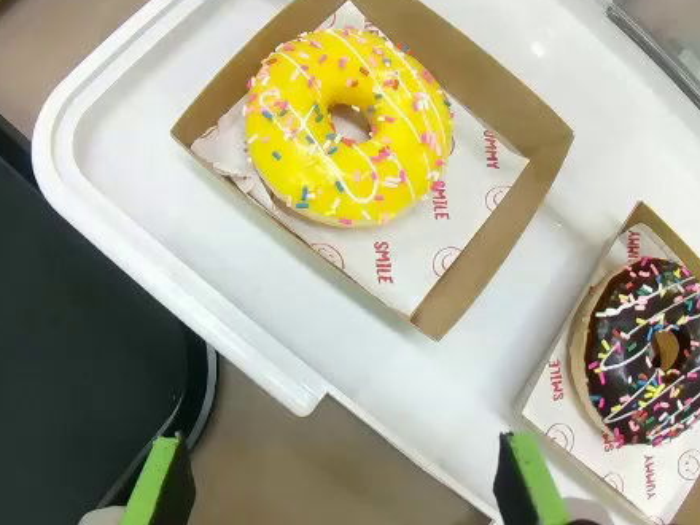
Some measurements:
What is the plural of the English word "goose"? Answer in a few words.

Geese

For my depth test, please say which of the point at (597, 139) and the yellow donut located at (349, 128) is the farther object.

That would be the point at (597, 139).

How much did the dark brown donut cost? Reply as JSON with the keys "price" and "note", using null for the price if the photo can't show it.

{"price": null, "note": "The photo does not show what the donut cost."}

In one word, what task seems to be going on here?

Packing

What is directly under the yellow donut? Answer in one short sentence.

The yellow donut is on a sheet of printed paper.

The point at (301, 105) further away than the point at (417, 250)? Write 1 for yes and 0 for no.

0

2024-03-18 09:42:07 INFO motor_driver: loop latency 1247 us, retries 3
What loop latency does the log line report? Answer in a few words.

1247 us

How far does the camera sit from the point at (503, 252)? Round it.

25 cm, roughly.

